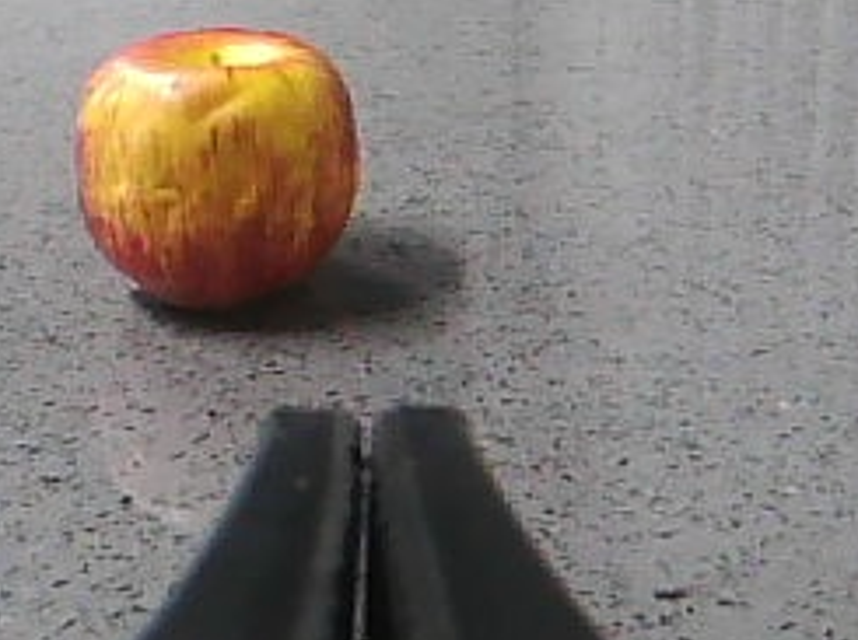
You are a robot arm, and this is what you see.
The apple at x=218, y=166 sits 417 millimetres from the camera.
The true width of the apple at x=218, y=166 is 70 millimetres.
